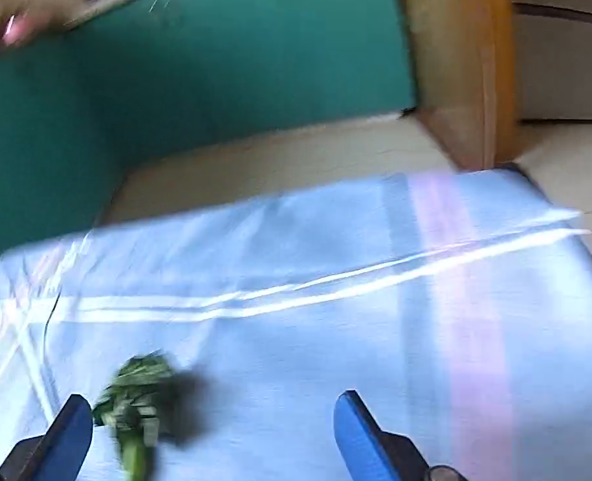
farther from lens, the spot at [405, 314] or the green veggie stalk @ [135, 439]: spot at [405, 314]
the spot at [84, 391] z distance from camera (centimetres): 20.5
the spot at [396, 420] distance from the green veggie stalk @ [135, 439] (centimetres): 12.8
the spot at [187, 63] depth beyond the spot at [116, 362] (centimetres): 118.5
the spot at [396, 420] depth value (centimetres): 16.4
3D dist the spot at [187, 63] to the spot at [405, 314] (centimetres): 147.9
